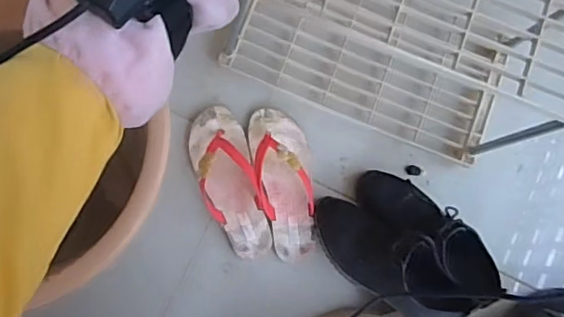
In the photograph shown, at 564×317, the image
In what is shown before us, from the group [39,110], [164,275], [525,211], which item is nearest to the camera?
[39,110]

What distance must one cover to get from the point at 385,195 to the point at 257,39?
1.004 ft

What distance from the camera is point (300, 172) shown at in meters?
0.80

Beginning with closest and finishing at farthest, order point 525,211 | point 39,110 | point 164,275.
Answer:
1. point 39,110
2. point 164,275
3. point 525,211

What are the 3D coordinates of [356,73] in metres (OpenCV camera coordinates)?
(0.112, -0.131, 0.873)

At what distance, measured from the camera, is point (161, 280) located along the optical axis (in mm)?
781

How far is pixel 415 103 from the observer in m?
0.89

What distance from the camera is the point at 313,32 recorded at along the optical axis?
0.86m

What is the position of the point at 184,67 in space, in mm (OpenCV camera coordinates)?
(-147, -134, 808)

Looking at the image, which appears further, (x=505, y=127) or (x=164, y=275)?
(x=505, y=127)

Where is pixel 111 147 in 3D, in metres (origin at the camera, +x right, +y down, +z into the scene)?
(-0.099, -0.006, 0.309)

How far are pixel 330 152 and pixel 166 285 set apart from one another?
0.32 metres

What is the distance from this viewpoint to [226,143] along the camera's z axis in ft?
2.60

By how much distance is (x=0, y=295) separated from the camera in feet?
0.80

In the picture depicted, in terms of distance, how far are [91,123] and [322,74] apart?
1.988 feet

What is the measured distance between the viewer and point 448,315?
732 millimetres

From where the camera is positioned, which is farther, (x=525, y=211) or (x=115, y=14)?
(x=525, y=211)

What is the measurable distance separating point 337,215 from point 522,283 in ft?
1.00

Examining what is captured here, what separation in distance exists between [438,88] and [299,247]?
33.3 centimetres

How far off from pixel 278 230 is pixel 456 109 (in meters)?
0.34

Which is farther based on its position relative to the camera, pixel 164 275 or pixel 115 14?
pixel 164 275

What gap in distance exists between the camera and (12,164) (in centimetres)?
25.4

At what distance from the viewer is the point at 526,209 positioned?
0.86 meters
